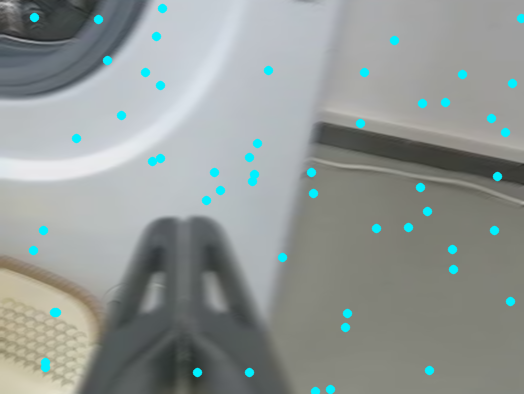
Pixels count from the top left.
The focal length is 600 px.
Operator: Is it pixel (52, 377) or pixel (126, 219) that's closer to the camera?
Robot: Pixel (126, 219) is closer.
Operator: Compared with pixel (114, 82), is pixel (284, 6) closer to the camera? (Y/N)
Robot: Y
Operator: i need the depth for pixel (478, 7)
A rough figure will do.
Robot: Estimated at 36 inches.
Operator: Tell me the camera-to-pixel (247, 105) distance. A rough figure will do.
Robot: It's roughly 18 inches from the lens.
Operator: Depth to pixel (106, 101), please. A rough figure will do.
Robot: Roughly 19 inches from the viewpoint.
